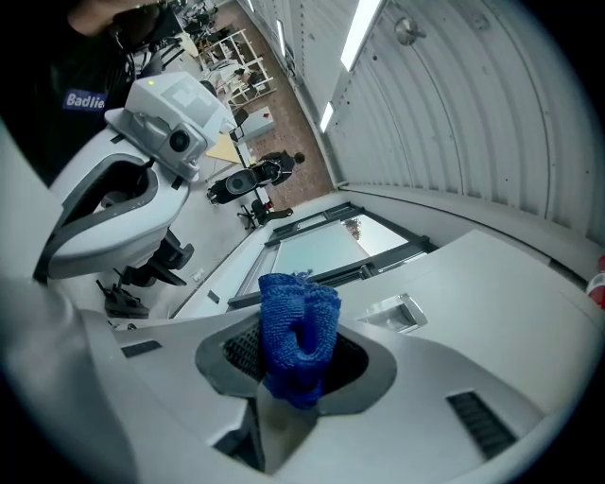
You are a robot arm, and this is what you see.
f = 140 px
Question: Is point (203, 224) nearer the camera than point (244, 118), or is it the reverse? Use a full sentence.
Answer: When point (203, 224) and point (244, 118) are compared by distance to the camera, the closer is point (203, 224).

Question: Is point (297, 234) nearer the camera than point (213, 306), or is it the reverse? Use a full sentence.
Answer: When point (297, 234) and point (213, 306) are compared by distance to the camera, the closer is point (213, 306).

Question: Is point (406, 189) nearer the camera than point (267, 233), or is it the reverse? Use a full sentence.
Answer: When point (406, 189) and point (267, 233) are compared by distance to the camera, the closer is point (406, 189).

Question: So how far away from us is point (245, 209) in this picture? A rough figure will do. Use a full sentence.
Answer: In camera coordinates, point (245, 209) has a depth of 3.4 m.

